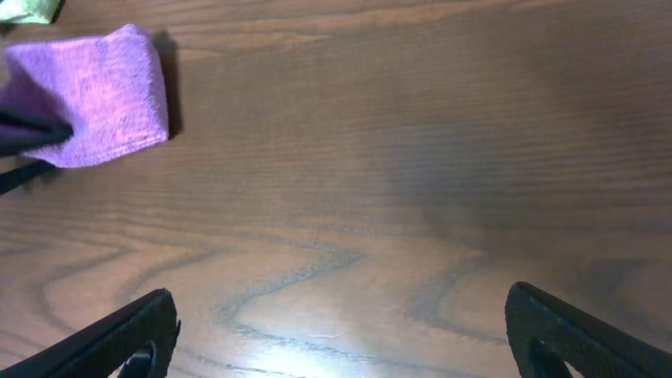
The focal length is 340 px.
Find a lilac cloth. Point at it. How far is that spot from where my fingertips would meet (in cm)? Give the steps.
Where the fingertips would meet: pixel (332, 312), depth ≈ 9.5 cm
Lilac cloth: pixel (85, 80), depth ≈ 29.9 cm
Forward = object depth − fingertip depth = 29.9 − 9.5 = 20.4 cm
Right of the fingertips ≈ -21.9 cm
Down from the fingertips ≈ -13.0 cm
Distance = √(forward² + right² + down²) = √(20.4² + (-21.9)² + (-13.0)²) = 32.6 cm
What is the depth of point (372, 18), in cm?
27.7
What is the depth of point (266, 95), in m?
0.286
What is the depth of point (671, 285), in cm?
18.1
